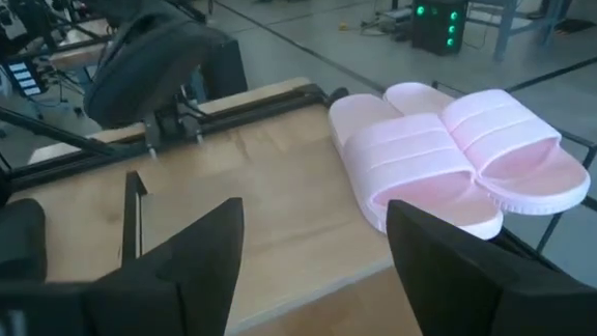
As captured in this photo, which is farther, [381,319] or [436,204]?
[381,319]

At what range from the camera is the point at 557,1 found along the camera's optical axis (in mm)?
3248

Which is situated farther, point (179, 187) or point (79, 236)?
point (79, 236)

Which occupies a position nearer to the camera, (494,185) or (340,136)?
(494,185)

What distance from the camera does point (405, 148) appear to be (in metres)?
0.302

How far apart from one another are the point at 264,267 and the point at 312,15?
5491mm

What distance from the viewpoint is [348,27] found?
187.29 inches

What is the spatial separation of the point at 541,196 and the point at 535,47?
153.50 inches

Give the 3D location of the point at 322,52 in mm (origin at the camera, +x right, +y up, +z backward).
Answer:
(286, 1375, -3975)

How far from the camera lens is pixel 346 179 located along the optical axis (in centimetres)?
36.8

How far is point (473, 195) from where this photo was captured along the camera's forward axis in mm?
294

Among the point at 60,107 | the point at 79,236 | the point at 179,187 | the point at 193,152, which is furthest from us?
the point at 60,107

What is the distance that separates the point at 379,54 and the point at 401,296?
3.650 meters

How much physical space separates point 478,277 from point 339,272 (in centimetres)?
21.6

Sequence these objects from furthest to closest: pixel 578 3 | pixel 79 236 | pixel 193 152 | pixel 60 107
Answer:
pixel 578 3, pixel 60 107, pixel 193 152, pixel 79 236

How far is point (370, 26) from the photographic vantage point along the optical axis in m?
4.598

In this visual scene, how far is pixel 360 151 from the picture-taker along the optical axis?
31.5 centimetres

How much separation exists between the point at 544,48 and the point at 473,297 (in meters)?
4.131

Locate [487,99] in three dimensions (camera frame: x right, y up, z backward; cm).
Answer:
(18.6, 6.8, -33.4)

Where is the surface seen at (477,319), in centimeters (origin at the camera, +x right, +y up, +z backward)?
(3.4, -2.9, -6.6)

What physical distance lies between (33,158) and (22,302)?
0.960m

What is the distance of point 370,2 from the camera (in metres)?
5.265

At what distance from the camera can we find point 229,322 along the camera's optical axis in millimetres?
244
